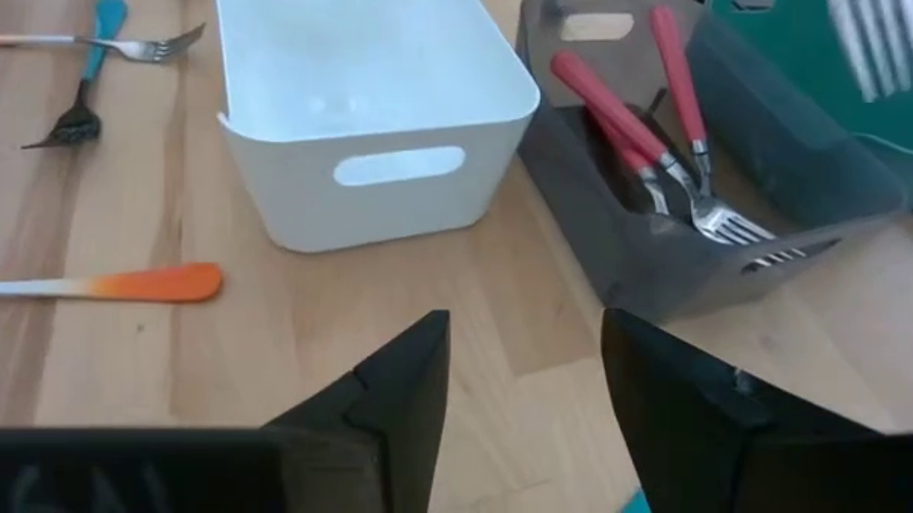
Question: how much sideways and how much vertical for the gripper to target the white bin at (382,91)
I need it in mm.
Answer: Needs 75 millimeters left and 35 millimeters up to point at the white bin at (382,91).

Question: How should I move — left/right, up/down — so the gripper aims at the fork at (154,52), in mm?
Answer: Shift it 221 millimeters left and 61 millimeters up.

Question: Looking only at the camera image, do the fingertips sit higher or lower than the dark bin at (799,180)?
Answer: In the camera image, the fingertips appear lower than the dark bin at (799,180).

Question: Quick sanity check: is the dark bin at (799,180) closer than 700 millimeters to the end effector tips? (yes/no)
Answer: Yes

